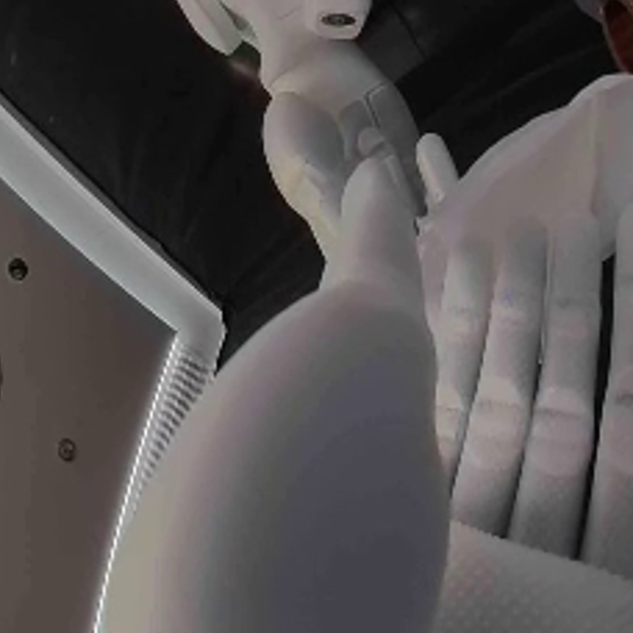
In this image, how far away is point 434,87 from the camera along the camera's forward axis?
100.5cm

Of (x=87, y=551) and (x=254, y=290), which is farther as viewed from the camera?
(x=254, y=290)

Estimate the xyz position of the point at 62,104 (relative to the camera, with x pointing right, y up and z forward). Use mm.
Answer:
(-949, 625, 1156)

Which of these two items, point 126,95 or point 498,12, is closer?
point 498,12

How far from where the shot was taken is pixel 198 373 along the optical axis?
148.1cm

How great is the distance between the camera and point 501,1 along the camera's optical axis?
0.799 metres

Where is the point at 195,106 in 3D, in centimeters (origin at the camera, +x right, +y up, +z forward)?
(-39.0, 52.8, 110.6)

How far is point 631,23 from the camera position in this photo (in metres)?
0.214

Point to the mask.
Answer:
(576, 176)

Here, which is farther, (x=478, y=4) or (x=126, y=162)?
(x=126, y=162)

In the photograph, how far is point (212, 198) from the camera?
1.319 m

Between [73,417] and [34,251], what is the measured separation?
488 millimetres

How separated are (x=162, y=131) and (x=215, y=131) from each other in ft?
0.650

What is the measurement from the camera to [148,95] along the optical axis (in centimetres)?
110.4

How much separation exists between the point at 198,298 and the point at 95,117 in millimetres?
709

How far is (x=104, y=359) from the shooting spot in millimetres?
1240

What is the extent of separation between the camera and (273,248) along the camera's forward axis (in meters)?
1.416

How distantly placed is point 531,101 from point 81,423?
1529mm
